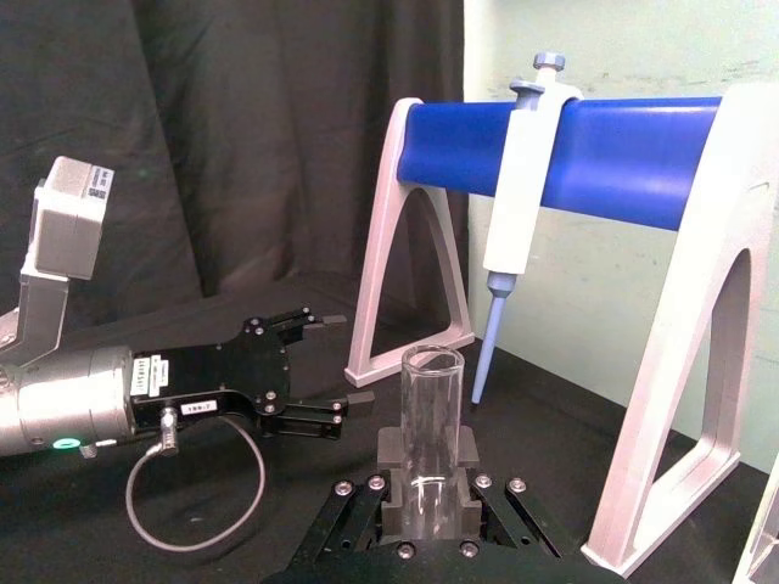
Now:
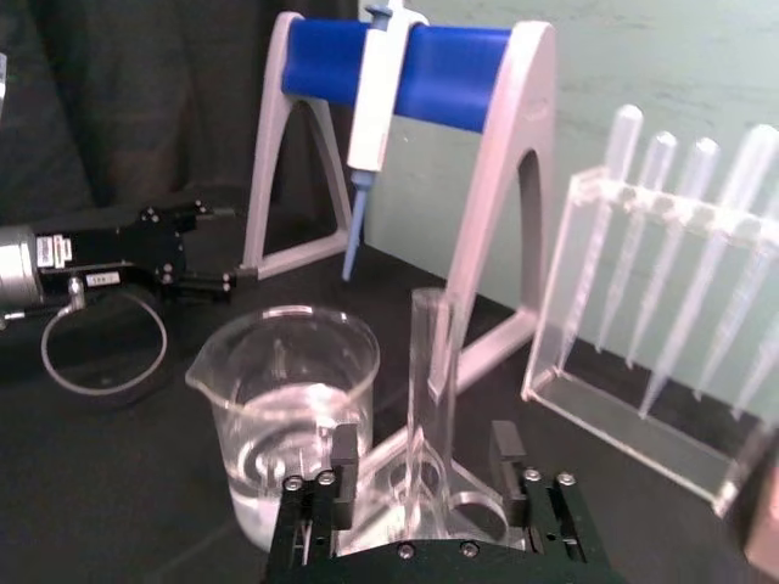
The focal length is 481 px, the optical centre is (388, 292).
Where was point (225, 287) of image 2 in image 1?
[336, 419]
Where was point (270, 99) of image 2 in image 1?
[385, 189]
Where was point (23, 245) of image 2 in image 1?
[118, 371]
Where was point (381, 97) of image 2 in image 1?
[526, 189]
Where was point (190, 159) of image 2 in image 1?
[294, 246]
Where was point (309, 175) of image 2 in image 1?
[412, 257]
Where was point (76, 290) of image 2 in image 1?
[168, 424]
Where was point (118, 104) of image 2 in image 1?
[230, 196]
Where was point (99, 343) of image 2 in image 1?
[192, 464]
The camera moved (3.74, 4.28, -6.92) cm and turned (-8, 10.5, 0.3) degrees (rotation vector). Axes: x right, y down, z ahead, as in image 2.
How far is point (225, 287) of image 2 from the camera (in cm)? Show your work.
Same point in image 1: (336, 419)
Lens distortion: small
Corrected for the turn = (336, 419) rotated by (8, -10.5, -0.3) degrees = (247, 353)
Disparity in y = 353 - 287 = 66 px
Pixels from centre = 353 - 292 = 61 px
Depth = (focal length * move down - pixels from centre * move ahead) / disparity = (481 * 4.28 - 61 * (-6.92)) / 66 = (2058.68 - (-422.12)) / 66 = 2480.8 / 66 = 37.6 cm
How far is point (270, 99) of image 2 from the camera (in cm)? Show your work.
Same point in image 1: (385, 189)
Lens distortion: small
Corrected for the turn = (385, 189) rotated by (8, -10.5, -0.3) degrees = (293, 113)
Disparity in x = 293 - 270 = 23 px
Pixels from centre = 293 - 388 = -95 px
Depth = (focal length * move right - pixels from centre * move ahead) / disparity = (481 * 3.74 - (-95) * (-6.92)) / 23 = (1798.94 - 657.4) / 23 = 1141.54 / 23 = 49.6 cm
